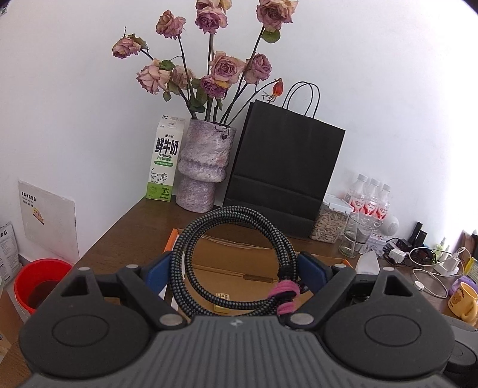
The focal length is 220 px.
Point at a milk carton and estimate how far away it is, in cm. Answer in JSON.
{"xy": [168, 138], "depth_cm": 55.0}
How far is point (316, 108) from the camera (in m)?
0.605
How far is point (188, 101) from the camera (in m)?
0.496
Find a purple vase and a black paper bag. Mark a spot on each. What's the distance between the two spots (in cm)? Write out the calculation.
Purple vase: pixel (203, 163), depth ~ 54.3 cm
Black paper bag: pixel (286, 156), depth ~ 55.5 cm
Offset in the image plane ~ 21.0 cm
Depth offset = 55.5 - 54.3 = 1.2 cm
Distance = sqrt(offset in the image plane**2 + depth offset**2) = sqrt(21.0**2 + 1.2**2) = 21.0 cm
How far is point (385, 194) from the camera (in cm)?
66.2
